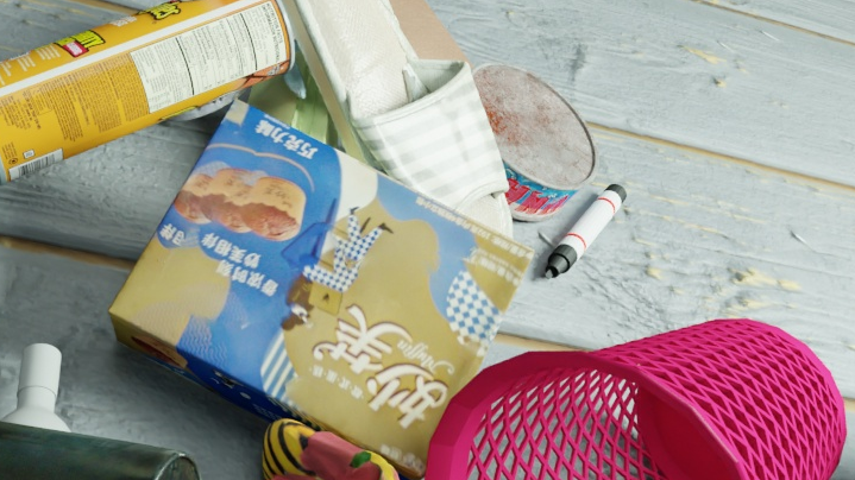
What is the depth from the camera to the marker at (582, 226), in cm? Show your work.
Edge pixels: (622, 186), (546, 277)
True size across the line of sight ≈ 9.4 cm
Apparent size = √((622 − 546)² + (277 − 186)²) = 119 px
Focal length ≈ 1090 px
Depth = focal length × true size / apparent size = 1090 × 9.4 / 119 = 86.1 cm
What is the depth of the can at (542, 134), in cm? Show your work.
Edge pixels: (500, 64), (543, 220)
True size across the line of sight ≈ 13.0 cm
Apparent size = √((543 − 500)² + (220 − 64)²) = 162 px
Depth = focal length × true size / apparent size = 1090 × 13.0 / 162 = 87.5 cm
